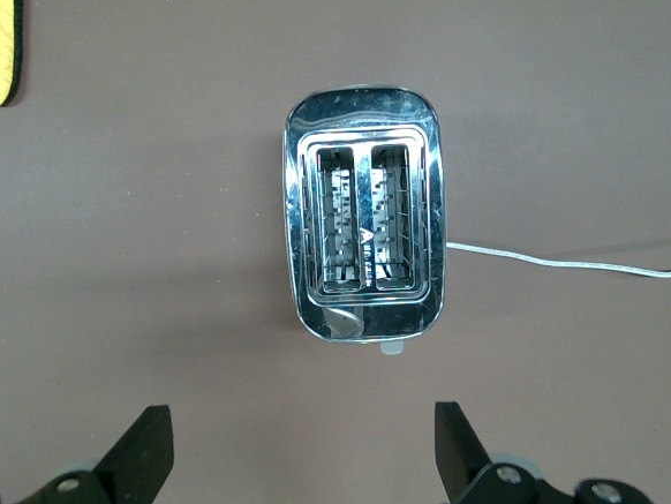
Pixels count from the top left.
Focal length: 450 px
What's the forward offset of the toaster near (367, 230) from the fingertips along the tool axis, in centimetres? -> 28.2 cm
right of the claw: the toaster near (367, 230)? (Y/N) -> Y
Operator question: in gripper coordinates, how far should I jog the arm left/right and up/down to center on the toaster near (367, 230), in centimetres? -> right by 4.6 cm, up by 4.6 cm
